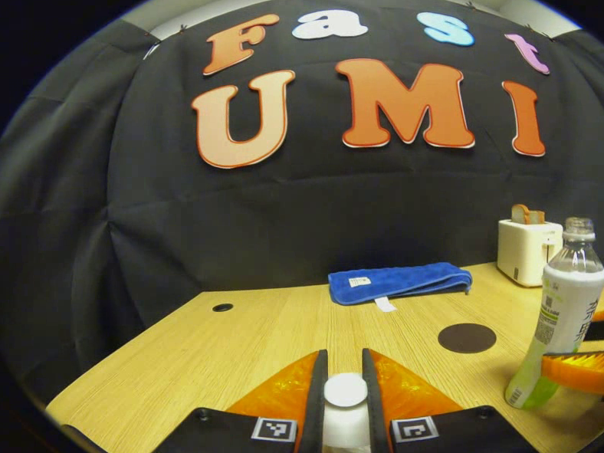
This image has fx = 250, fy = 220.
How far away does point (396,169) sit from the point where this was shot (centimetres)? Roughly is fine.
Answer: 59 centimetres
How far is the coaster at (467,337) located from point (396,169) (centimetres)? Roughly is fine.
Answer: 48 centimetres
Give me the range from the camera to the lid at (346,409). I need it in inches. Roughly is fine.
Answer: 3 inches
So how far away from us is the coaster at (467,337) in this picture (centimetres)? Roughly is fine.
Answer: 28 centimetres
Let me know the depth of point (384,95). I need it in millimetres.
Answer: 552 millimetres
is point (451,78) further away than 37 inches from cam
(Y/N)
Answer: N
